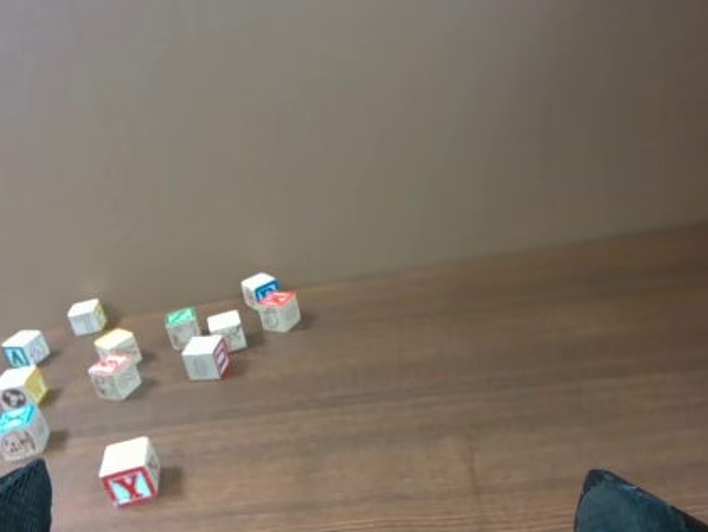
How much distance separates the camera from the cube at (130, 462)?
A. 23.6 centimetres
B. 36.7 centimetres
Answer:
B. 36.7 centimetres
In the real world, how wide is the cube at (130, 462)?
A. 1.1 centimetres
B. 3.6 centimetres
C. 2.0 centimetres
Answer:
B. 3.6 centimetres
